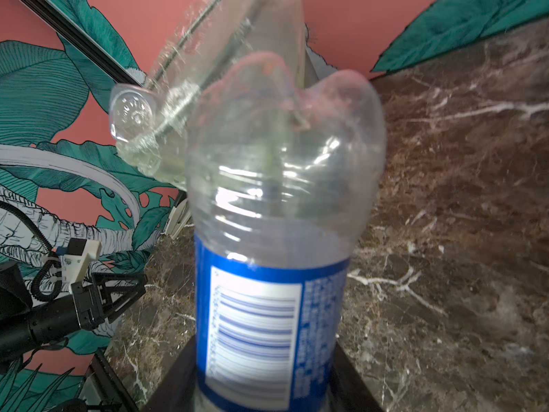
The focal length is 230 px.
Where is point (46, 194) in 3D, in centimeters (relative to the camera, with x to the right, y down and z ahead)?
(-60.4, -2.8, 56.9)

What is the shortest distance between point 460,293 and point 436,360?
0.234 feet

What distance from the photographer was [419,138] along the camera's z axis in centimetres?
37.3

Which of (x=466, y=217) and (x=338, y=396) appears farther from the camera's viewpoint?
(x=466, y=217)

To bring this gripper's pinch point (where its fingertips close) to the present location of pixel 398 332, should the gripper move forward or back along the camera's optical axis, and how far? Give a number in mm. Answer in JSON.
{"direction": "forward", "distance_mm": 182}

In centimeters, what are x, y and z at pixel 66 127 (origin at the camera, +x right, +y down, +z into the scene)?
(-58.1, -20.4, 60.8)

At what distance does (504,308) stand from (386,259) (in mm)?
113

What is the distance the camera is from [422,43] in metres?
0.45

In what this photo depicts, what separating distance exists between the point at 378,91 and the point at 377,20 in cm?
11.0

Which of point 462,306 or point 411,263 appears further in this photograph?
point 411,263

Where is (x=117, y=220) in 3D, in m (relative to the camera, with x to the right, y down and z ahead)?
(-0.500, 0.043, 0.698)

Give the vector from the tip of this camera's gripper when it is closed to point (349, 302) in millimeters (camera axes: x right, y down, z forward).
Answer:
(108, 70, 227)

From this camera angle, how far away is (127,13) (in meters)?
0.56

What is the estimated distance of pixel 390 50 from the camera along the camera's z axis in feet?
1.55

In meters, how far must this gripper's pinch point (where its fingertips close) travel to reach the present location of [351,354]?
0.25

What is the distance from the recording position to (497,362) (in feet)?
0.74

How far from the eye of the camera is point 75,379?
1.986 feet

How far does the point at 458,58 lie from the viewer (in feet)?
1.31

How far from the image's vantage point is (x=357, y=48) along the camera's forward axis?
0.49 metres

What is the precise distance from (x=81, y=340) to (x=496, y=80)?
41.44 inches

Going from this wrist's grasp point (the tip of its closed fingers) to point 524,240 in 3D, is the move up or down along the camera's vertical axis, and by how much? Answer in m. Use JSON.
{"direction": "up", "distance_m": 0.021}

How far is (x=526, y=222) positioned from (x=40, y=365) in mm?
1001

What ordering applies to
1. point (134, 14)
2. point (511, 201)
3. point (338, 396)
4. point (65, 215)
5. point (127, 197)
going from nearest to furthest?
point (338, 396) → point (511, 201) → point (134, 14) → point (65, 215) → point (127, 197)

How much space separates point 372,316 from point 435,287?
0.258ft

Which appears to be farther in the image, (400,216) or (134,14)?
(134,14)

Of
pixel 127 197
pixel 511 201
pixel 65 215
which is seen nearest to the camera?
pixel 511 201

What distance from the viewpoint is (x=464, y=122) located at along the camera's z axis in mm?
347
